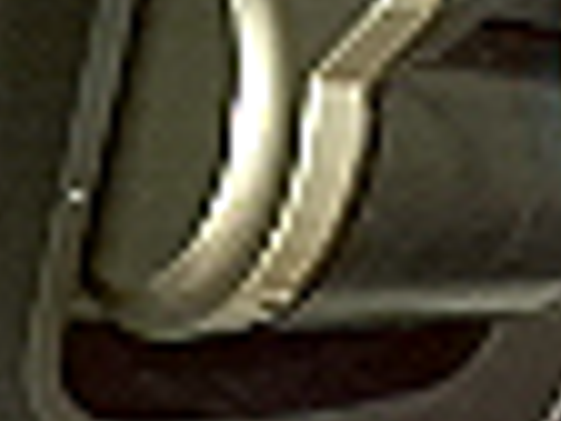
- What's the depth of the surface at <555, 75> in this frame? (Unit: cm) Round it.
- 25 cm.
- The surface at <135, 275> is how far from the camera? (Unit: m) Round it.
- 0.24 m.
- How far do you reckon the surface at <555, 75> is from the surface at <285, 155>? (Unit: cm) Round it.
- 8 cm.
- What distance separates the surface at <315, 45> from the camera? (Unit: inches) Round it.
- 8 in.
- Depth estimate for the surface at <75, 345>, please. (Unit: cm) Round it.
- 28 cm.
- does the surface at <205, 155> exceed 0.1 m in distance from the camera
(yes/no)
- Yes.
